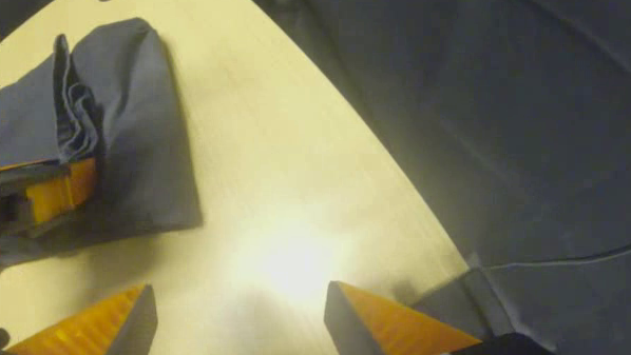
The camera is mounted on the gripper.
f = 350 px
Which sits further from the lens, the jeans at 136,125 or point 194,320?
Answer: The jeans at 136,125.
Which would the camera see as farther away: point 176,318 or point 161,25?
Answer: Point 161,25.
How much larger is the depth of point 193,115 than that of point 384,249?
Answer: 5.2 centimeters.
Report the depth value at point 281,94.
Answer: 25.8 centimeters.
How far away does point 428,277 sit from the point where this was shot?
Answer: 20.4 centimeters.
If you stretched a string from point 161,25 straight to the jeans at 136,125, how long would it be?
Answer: 16.2 centimeters.
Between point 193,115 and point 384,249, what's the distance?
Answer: 19.2 centimeters.
